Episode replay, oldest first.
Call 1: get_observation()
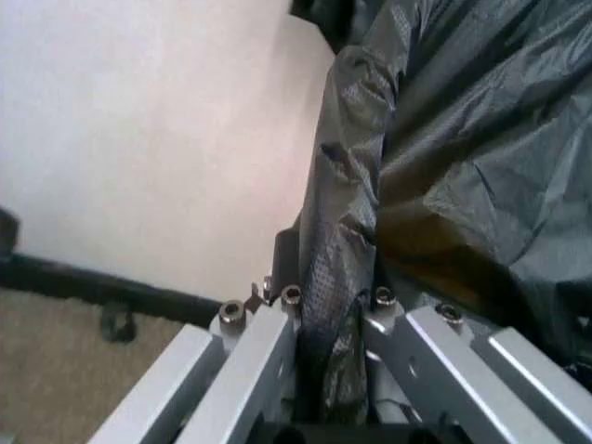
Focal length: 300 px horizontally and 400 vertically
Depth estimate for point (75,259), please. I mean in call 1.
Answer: About 417 mm from the camera.
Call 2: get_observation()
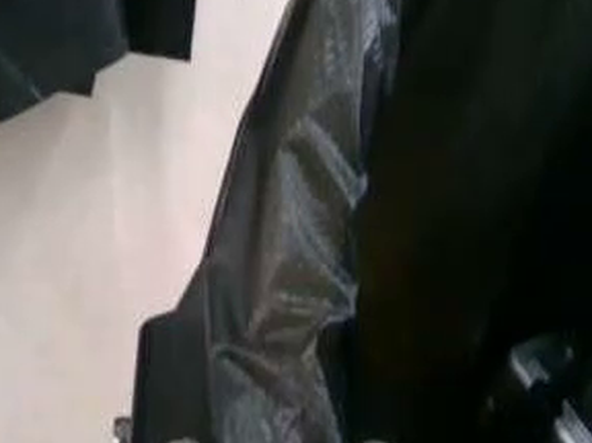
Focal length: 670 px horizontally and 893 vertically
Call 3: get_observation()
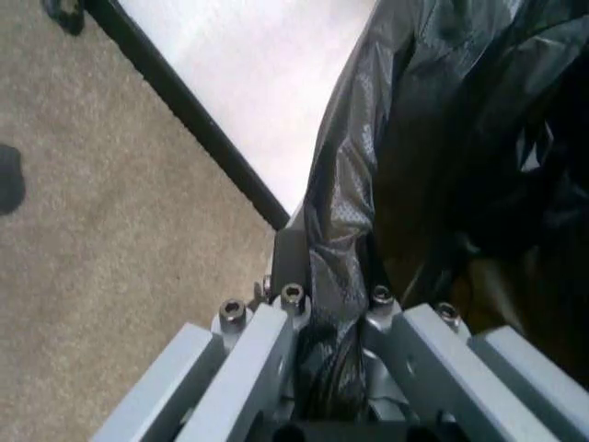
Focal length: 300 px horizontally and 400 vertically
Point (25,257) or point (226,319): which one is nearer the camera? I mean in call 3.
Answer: Point (226,319), it seems.
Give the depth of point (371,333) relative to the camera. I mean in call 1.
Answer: Depth: 93 mm.
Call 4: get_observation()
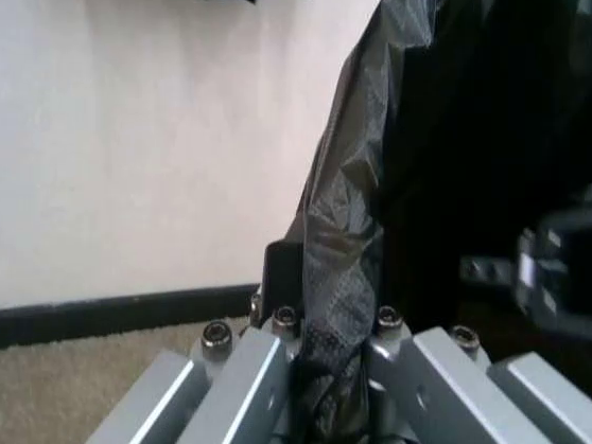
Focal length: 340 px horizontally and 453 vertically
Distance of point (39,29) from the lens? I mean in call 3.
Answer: Approximately 363 mm.
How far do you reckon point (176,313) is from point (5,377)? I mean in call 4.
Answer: Just about 224 mm.
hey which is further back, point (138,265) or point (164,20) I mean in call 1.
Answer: That would be point (138,265).
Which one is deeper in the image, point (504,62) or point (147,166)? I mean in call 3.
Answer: Farther: point (147,166)
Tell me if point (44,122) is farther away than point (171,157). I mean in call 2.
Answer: No
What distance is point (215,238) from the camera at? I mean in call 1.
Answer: Roughly 431 mm.
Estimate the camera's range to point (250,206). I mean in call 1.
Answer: The depth is 410 mm.
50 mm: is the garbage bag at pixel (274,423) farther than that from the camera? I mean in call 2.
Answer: Yes
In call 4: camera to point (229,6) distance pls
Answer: Estimated at 404 mm.
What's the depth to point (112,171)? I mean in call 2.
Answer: 445 mm from the camera.
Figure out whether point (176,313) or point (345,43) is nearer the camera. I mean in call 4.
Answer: Point (345,43) is closest.
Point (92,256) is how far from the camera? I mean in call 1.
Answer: Around 418 mm.
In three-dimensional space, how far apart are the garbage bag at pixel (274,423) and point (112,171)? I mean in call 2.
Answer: My estimate is 376 mm.
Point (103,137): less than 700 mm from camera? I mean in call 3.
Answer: Yes
